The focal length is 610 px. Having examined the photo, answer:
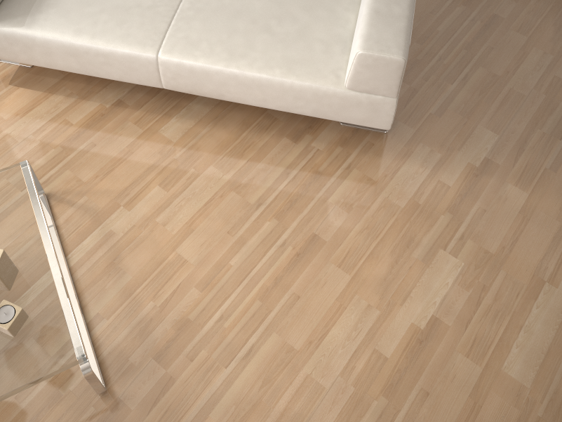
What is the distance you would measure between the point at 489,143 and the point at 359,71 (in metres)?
0.76

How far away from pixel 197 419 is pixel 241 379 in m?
0.17

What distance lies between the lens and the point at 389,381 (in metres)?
2.01

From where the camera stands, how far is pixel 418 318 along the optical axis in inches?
83.2

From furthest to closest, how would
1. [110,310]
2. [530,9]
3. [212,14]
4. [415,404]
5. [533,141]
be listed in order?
[530,9], [533,141], [212,14], [110,310], [415,404]

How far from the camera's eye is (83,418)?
6.40 feet

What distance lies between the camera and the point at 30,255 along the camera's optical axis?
75.8 inches

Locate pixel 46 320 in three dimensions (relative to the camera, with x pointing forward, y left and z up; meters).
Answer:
(1.83, 0.67, -0.30)

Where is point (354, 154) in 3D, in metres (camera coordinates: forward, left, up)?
(2.44, -0.29, 0.22)

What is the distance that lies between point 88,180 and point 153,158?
25cm

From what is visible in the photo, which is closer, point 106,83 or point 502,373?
point 502,373

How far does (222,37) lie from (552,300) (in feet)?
4.80

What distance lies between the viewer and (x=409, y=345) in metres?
2.07

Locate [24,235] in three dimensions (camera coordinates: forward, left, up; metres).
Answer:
(1.96, 0.80, -0.07)

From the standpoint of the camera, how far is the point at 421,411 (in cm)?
197

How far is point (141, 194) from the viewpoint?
2332 mm

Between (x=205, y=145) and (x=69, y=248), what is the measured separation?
632 mm

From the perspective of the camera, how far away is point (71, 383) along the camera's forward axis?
200 centimetres

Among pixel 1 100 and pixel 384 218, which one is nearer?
pixel 384 218

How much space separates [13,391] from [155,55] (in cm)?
116

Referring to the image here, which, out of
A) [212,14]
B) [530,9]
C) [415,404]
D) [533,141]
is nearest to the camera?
[415,404]

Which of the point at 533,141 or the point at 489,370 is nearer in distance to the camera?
the point at 489,370

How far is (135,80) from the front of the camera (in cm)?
233
